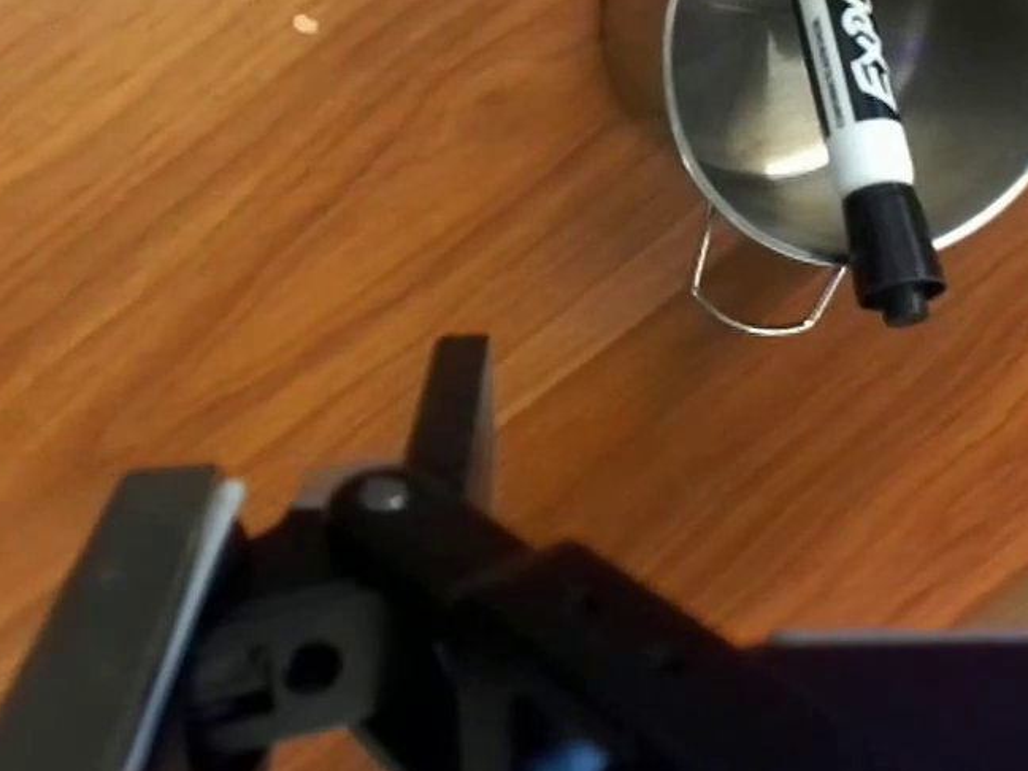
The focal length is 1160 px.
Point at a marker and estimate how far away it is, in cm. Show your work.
Pixel: (895, 264)
Endpoints: (812, 91), (889, 72)
Apparent size = √((889 - 812)² + (91 - 72)²) = 79 px
Real size ≈ 1.6 cm
Distance = focal length · real size / apparent size = 1160 · 1.6 / 79 = 23.5 cm
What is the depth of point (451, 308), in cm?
29.8
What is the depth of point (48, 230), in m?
0.274
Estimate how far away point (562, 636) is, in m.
0.086
